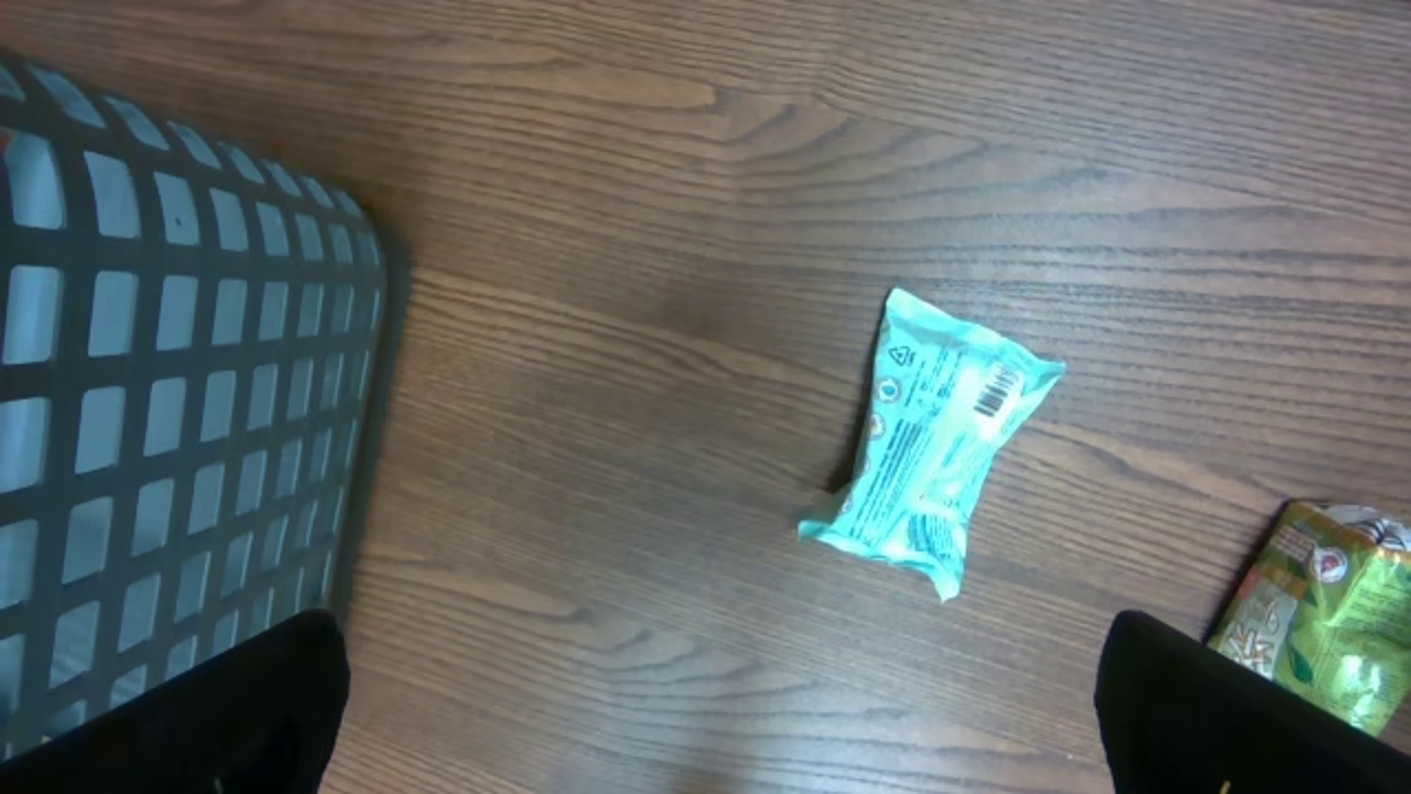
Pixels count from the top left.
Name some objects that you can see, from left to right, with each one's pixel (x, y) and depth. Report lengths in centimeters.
1. gray plastic basket: [199, 331], 24.1 cm
2. light blue plastic packet: [949, 393], 32.8 cm
3. green snack package: [1321, 612], 29.0 cm

